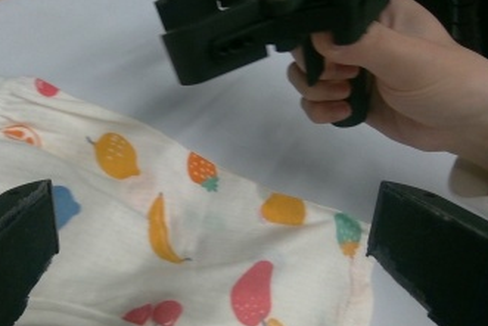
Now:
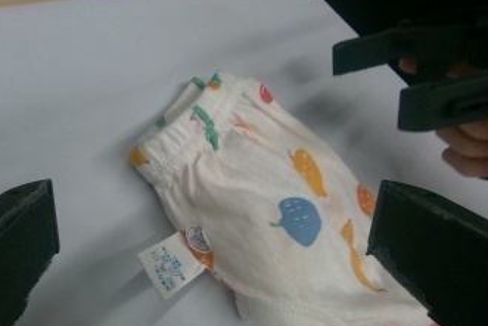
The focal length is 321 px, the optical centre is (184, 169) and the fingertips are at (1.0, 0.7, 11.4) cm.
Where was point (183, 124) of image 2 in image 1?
out of view
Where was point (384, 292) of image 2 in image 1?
[187, 262]
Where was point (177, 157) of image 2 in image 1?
out of view
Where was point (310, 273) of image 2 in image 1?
[62, 262]
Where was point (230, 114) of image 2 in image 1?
out of view
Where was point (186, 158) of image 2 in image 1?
out of view
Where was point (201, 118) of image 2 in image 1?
out of view
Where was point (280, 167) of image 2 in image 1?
[33, 160]
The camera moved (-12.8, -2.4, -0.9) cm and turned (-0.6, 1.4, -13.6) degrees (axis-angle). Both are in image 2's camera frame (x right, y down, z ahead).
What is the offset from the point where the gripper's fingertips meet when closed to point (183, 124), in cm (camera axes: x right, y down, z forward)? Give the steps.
In image 1: out of view, so can't triangulate
Depth ≈ 15.4 cm
Right of the camera = (x - centre x) · depth / focal length = (183 - 184) · 15.4 / 321 = 0.0 cm
Down from the camera = (y - centre y) · depth / focal length = (124 - 169) · 15.4 / 321 = -2.2 cm
Offset = (right, down, depth) - fingertips = (0.0, -2.2, 15.4) - (1.0, 0.7, 11.4) = (-1.0, -2.9, 4.0) cm
Is that point where the fingertips would close? no
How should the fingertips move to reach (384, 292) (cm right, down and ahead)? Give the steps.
In image 1: (187, 262)
Lens distortion: small
Without the rotation = (187, 262) rotated by (0.6, -1.4, 13.6) degrees = (158, 256)
Disparity in x = 158 - 384 = -226 px
Pixels from centre = 158 - 184 = -26 px
Depth = (focal length · move right - pixels from centre · move ahead) / disparity = (321 · (-12.8) - (-26) · (-0.9)) / (-226) = (-4108.8 - 23.4) / (-226) = -4132.2 / (-226) = 18.3 cm
Right of the camera = (x - centre x) · depth / focal length = (384 - 184) · 18.3 / 321 = 11.4 cm
Down from the camera = (y - centre y) · depth / focal length = (292 - 169) · 18.3 / 321 = 7.0 cm
Offset = (right, down, depth) - fingertips = (11.4, 7.0, 18.3) - (1.0, 0.7, 11.4) = (10.4, 6.3, 6.9) cm
Is that point where the fingertips would close? no
